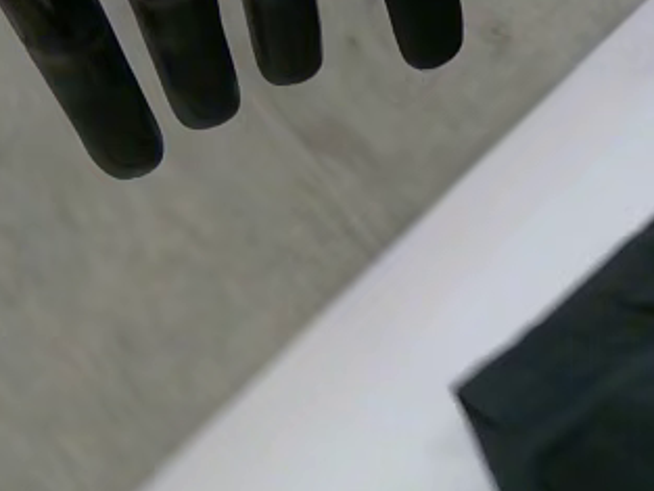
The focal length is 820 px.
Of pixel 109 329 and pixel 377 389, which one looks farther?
pixel 109 329

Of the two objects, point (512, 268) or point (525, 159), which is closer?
point (512, 268)

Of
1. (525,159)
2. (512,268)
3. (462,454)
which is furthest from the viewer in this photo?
(525,159)

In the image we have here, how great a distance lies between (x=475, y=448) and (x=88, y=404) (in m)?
0.391

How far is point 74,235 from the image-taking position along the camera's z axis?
2.169 ft

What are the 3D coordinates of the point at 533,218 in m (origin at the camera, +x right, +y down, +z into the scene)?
(0.141, -0.018, 0.550)

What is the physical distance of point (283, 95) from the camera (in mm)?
698

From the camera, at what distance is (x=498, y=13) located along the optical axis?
0.746m

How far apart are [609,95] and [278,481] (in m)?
0.393

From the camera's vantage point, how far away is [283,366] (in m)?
0.683

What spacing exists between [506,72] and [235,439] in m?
0.407

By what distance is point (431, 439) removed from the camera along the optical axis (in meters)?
0.419

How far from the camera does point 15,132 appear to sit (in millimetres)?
645

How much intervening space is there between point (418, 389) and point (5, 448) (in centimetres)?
36.2

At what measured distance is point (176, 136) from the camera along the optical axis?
0.677 metres

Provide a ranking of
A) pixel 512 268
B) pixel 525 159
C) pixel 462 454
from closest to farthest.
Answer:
pixel 462 454 < pixel 512 268 < pixel 525 159

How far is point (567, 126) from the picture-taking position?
2.143 ft

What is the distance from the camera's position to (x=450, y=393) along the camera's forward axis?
0.444m

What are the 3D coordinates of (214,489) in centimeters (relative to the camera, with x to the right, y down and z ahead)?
(-7.8, 17.2, 57.6)

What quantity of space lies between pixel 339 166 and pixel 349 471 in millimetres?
327

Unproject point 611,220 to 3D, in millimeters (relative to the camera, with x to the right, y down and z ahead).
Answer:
(167, -15, 469)

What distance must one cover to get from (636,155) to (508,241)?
10.0 cm
